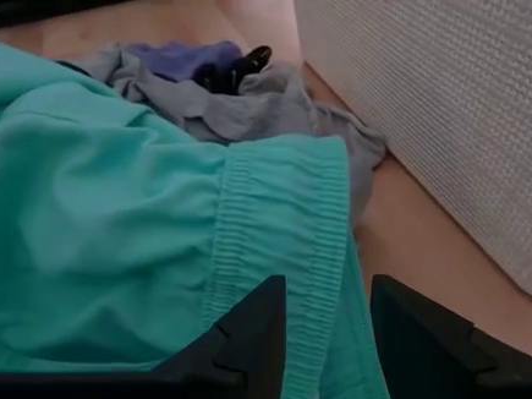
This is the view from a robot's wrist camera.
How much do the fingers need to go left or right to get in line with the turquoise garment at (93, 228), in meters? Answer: Left 0.083 m.
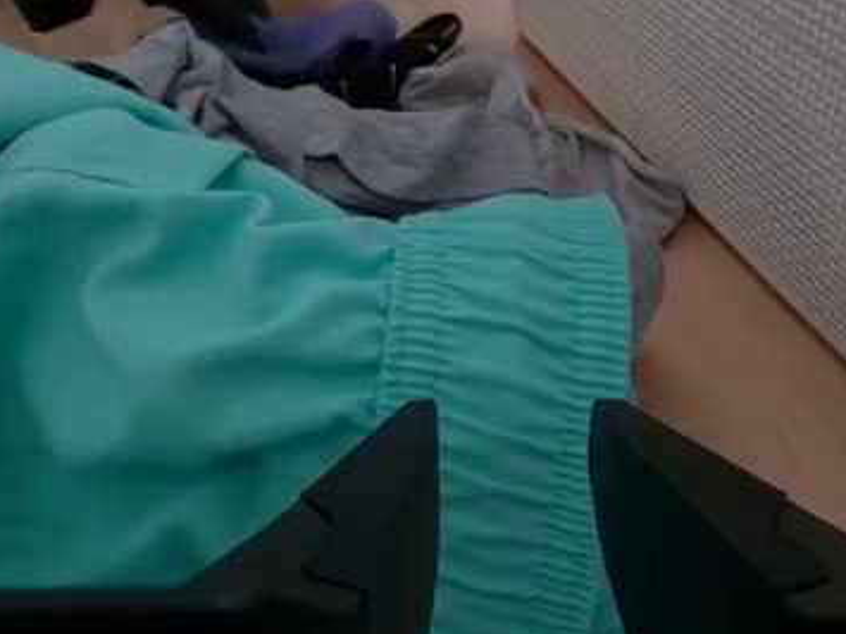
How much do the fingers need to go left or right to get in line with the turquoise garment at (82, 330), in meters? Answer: Left 0.088 m.
